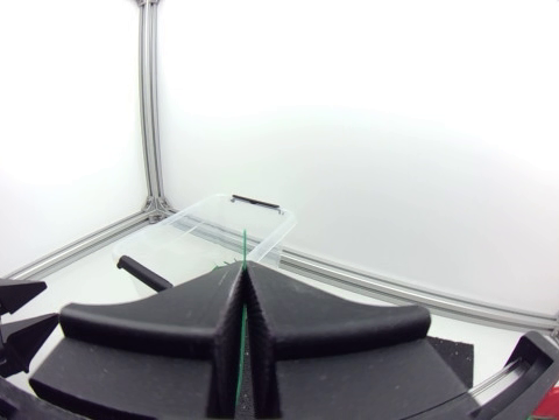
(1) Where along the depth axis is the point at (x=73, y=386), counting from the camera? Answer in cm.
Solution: 2.4 cm
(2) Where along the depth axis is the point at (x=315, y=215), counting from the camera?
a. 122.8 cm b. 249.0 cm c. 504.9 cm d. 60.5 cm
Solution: d
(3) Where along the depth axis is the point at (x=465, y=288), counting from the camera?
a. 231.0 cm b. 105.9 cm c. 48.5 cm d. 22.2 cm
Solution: c
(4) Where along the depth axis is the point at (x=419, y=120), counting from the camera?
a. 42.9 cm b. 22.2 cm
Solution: a
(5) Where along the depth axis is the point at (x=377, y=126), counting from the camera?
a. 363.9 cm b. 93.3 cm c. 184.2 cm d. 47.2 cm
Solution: d
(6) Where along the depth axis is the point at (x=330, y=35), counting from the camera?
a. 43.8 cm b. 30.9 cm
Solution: a
